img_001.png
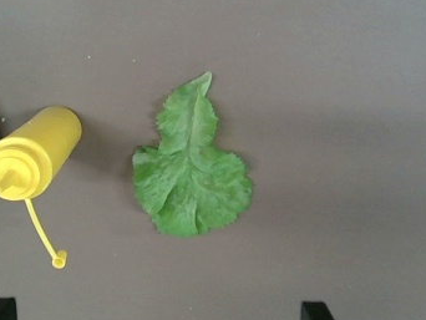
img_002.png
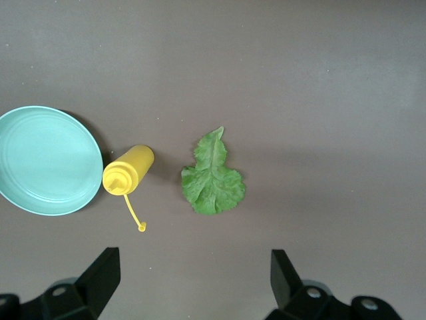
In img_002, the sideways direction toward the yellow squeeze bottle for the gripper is left.
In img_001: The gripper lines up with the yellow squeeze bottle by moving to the left.
